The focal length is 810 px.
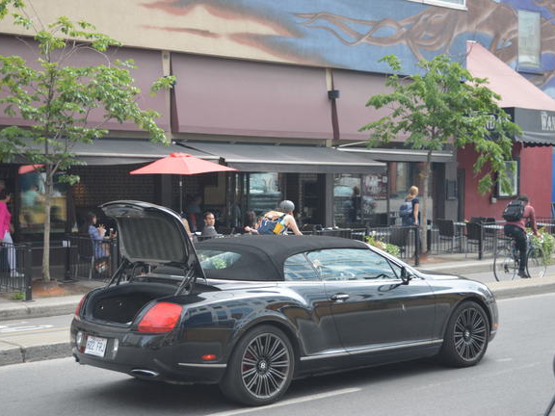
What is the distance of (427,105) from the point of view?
19.6 metres

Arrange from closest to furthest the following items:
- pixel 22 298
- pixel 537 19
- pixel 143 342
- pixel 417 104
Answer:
pixel 143 342 → pixel 22 298 → pixel 417 104 → pixel 537 19

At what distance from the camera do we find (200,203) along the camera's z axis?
829 inches

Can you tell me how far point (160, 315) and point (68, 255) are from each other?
9924mm

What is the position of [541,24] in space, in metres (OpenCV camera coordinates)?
(10.43, -7.24, 32.21)

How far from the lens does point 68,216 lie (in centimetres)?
1877

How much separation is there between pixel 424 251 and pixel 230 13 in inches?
305

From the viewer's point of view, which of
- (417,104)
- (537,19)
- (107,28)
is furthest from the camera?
(537,19)

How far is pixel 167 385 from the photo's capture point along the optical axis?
760 centimetres

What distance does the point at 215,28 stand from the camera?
66.8 ft

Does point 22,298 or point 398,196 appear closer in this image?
point 22,298

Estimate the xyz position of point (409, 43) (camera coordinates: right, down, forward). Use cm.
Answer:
(400, -496, 2460)

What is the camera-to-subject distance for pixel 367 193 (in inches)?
964

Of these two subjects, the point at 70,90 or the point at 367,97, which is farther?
the point at 367,97

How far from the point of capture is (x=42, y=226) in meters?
18.3

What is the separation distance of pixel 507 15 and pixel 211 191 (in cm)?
1542

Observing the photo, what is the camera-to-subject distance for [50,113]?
1442 centimetres

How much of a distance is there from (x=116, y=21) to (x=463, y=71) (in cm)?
823

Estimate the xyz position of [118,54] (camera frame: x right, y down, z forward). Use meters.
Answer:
(-3.68, -3.57, 18.88)

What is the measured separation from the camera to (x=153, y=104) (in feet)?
62.9

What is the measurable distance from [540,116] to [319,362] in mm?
19985

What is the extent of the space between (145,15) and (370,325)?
13.5 metres
